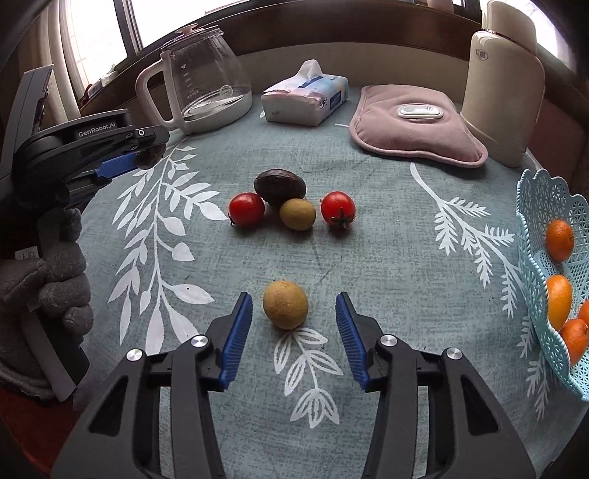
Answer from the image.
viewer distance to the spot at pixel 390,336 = 0.076 m
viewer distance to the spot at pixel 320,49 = 0.352 m
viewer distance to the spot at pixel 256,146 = 0.258 m
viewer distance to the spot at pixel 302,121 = 0.282 m
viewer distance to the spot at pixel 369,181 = 0.199 m
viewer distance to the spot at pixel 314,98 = 0.251 m
